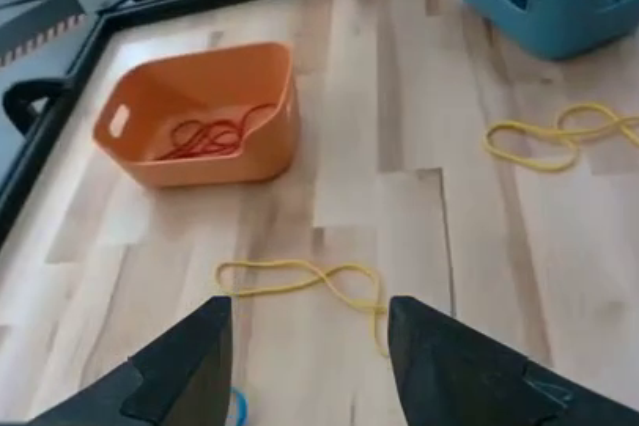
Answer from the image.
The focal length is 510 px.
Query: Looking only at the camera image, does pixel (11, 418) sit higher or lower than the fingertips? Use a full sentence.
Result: Pixel (11, 418) is lower in the camera image.
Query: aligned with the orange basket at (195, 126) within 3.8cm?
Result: Nope
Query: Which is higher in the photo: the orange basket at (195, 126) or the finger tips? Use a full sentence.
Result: In the photo, the orange basket at (195, 126) appears higher than the finger tips.
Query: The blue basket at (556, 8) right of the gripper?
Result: Yep
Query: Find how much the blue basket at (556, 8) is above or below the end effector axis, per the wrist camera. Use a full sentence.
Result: In the eye-in-hand camera, the up/down gap between the gripper's aim and the blue basket at (556, 8) is 7.8cm up.
